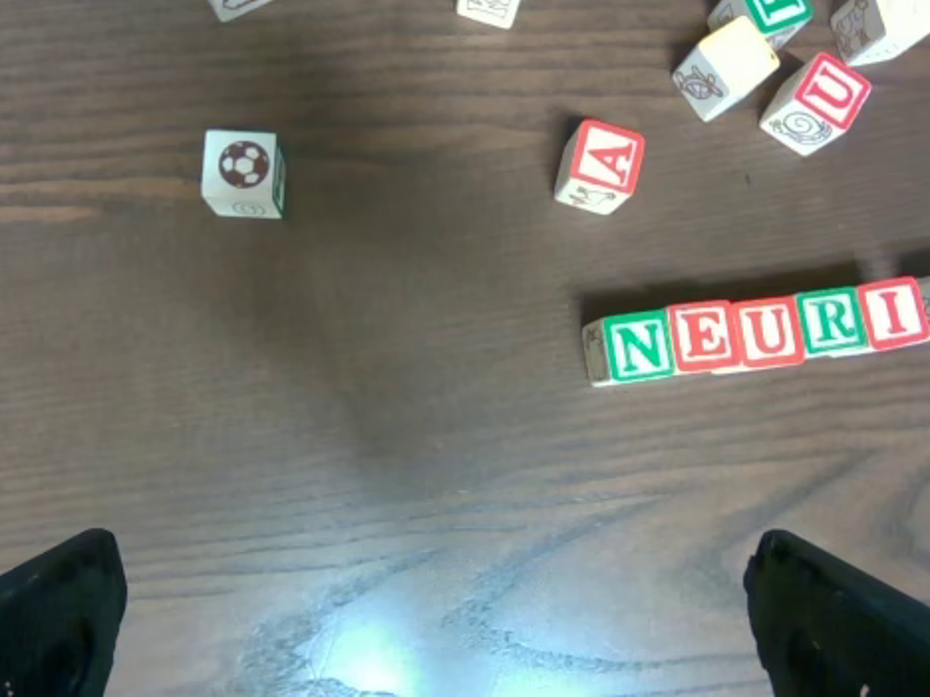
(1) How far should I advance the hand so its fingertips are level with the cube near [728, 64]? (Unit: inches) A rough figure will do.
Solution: about 10 in
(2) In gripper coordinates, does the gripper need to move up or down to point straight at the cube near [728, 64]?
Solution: up
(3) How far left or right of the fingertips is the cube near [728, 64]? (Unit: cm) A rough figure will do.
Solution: right 14 cm
